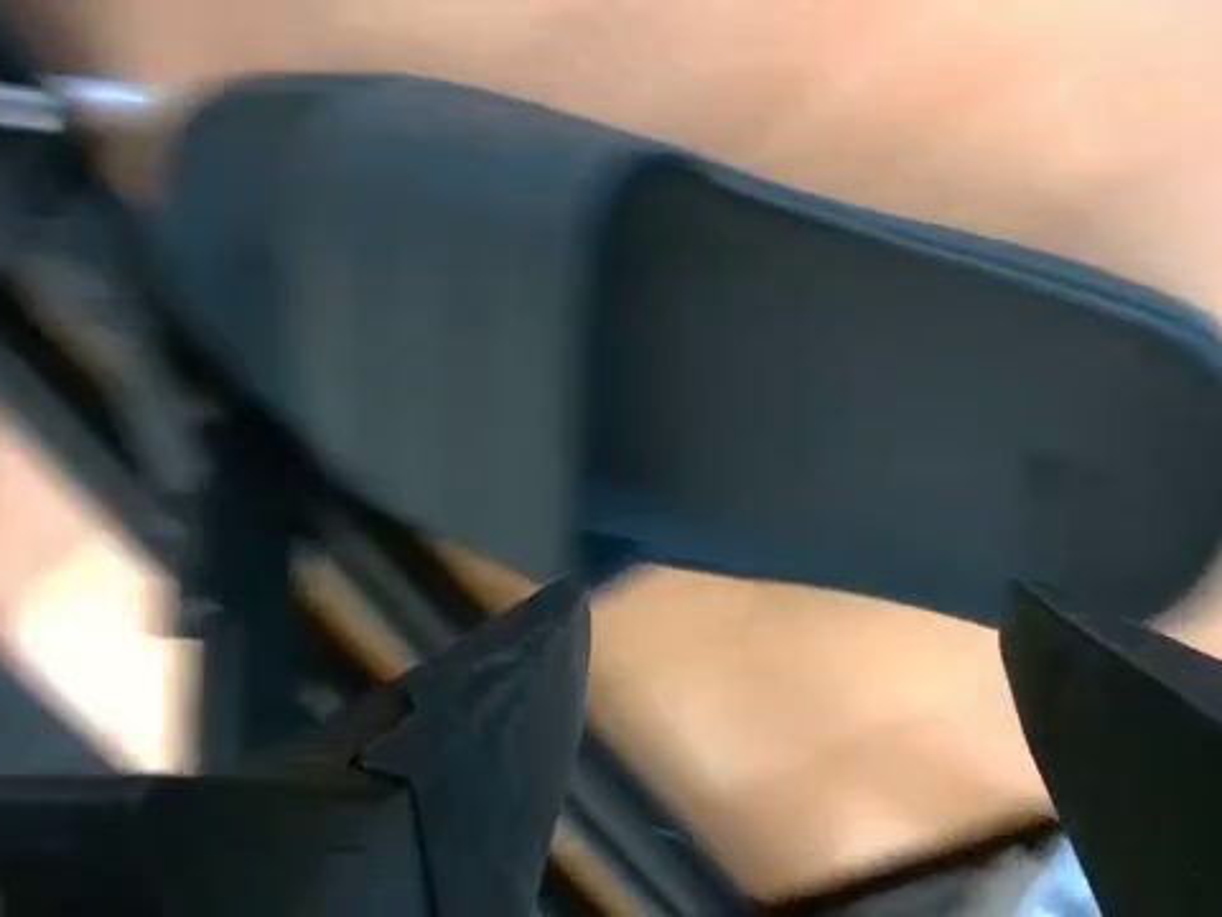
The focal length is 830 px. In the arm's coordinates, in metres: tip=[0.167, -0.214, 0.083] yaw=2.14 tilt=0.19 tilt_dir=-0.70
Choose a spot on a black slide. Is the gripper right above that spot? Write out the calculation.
Black slide: pixel (719, 383)
Where the gripper would land: (810, 434)
Error right in the image ≈ -0.019 m
Error up in the image ≈ 0.010 m
Image right, in the arm's axes = (cos(yaw), sin(yaw)) = (cos(2.14), sin(2.14)) = (-0.539, 0.842)
Image up, in the arm's axes = (-sin(yaw), cos(yaw)) = (-0.842, -0.539)
Move = error right · image right + error up · image up = -0.019 · (-0.539, 0.842) + 0.010 · (-0.842, -0.539) = (0.002, -0.021) m
Goal = tip + move = (0.167, -0.214) + (0.002, -0.021) = (0.169, -0.235) m
Length of the move = √(0.002² + (-0.021)²) = 0.021 m
Lined up (within 0.02 m)? 0.021 ≥ 0.02, so no
